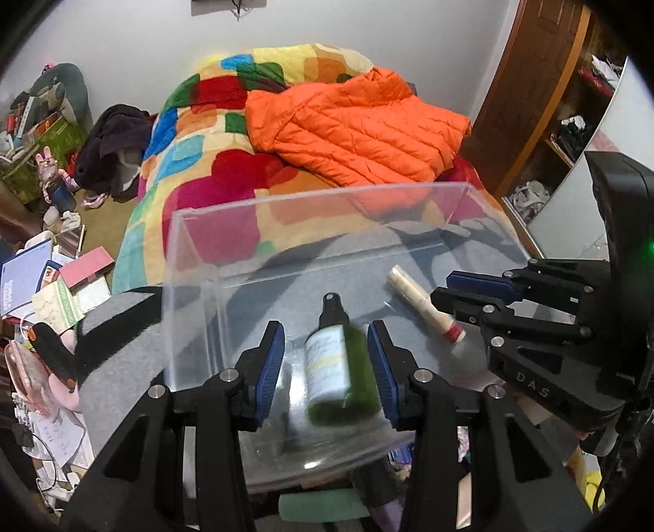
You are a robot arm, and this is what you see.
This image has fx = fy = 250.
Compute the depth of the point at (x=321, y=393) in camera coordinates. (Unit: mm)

109 millimeters

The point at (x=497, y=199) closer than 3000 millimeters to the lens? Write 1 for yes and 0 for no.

1

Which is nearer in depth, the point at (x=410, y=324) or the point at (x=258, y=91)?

the point at (x=410, y=324)

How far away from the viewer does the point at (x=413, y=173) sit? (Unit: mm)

412 millimeters

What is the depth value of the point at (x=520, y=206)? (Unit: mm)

1159 millimeters

